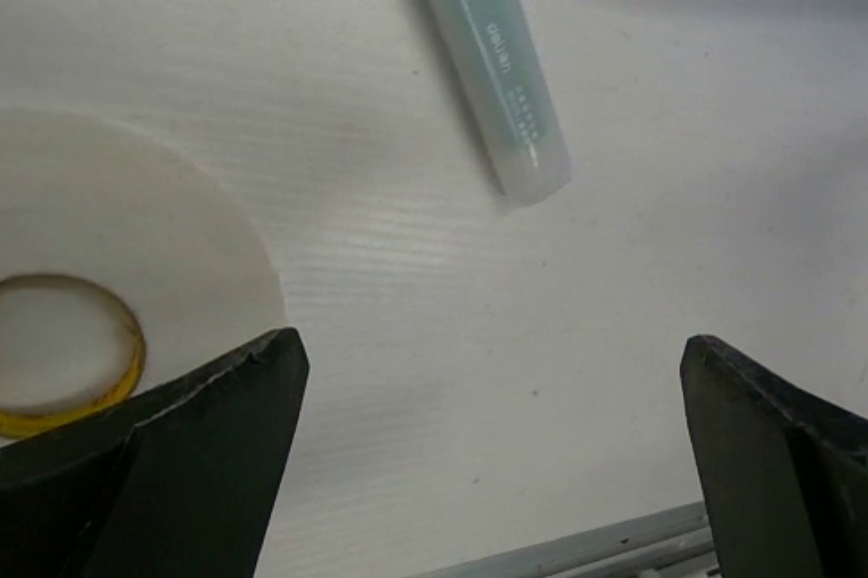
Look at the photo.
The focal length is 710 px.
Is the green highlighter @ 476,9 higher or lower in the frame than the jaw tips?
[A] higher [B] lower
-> [A]
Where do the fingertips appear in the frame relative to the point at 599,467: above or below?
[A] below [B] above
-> [B]
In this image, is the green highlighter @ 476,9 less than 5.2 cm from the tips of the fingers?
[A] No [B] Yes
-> [A]
